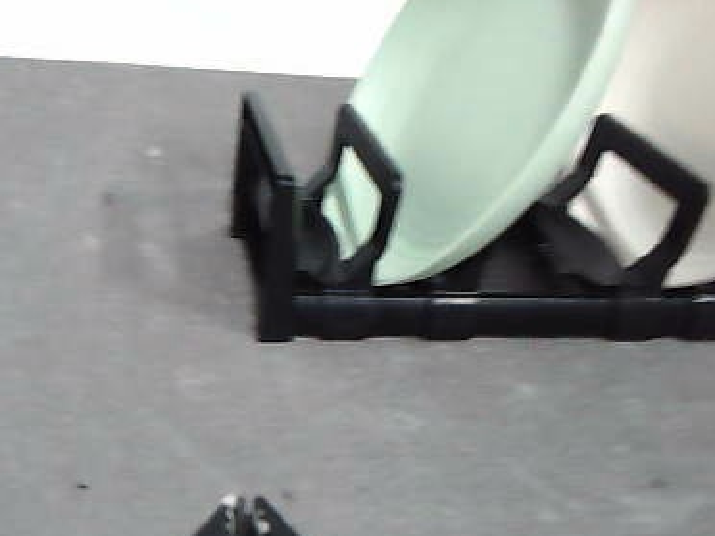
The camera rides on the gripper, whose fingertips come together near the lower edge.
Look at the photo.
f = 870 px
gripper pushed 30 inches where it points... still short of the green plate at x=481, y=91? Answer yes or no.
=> No.
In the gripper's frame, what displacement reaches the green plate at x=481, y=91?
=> Right: 11.3 centimeters, up: 4.2 centimeters, forward: 32.2 centimeters.
